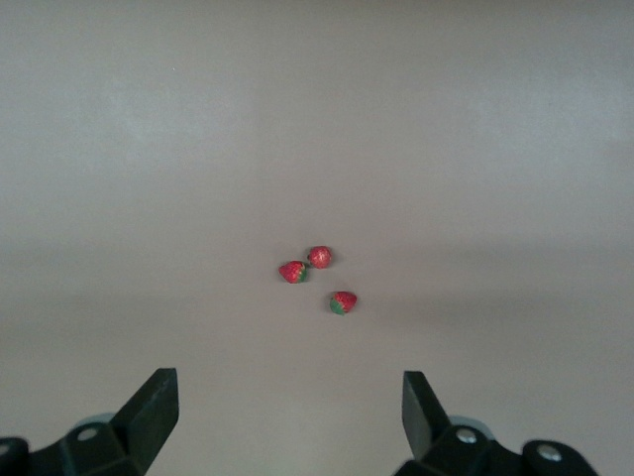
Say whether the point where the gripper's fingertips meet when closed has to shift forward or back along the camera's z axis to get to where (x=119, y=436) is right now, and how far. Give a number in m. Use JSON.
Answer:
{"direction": "back", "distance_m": 0.051}

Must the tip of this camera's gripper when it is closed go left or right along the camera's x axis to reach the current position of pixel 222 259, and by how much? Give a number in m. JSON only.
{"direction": "left", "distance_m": 0.128}

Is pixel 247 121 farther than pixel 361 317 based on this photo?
No

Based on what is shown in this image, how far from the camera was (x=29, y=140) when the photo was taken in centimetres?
51.9

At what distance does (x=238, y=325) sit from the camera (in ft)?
1.856

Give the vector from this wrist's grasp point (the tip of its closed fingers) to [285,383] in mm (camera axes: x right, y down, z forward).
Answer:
(-41, 159, 419)

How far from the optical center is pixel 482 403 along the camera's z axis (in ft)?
1.918

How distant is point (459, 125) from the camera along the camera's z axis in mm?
509

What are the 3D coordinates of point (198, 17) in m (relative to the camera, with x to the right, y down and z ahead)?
(-0.155, -0.285, 0.488)

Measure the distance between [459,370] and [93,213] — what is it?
0.580 metres

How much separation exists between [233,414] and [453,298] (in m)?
0.378

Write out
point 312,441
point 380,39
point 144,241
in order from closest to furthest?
point 380,39, point 144,241, point 312,441

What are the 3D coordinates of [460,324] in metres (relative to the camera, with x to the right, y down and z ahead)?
(0.207, 0.125, 0.562)

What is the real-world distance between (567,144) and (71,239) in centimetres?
70.1

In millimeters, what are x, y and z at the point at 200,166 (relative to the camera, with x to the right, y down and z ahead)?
(-163, -100, 523)

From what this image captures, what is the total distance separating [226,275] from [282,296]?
0.086 metres

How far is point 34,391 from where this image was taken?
0.589 metres

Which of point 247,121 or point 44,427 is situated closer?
point 247,121

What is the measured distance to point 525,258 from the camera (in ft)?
1.778

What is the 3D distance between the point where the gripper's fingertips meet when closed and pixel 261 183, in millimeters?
394

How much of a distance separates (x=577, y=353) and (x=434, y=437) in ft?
1.922

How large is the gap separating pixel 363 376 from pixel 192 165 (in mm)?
394

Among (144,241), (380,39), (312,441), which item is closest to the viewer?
(380,39)

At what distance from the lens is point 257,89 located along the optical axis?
0.504 metres

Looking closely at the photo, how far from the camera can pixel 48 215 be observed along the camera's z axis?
0.538m

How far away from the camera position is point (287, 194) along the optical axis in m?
0.529
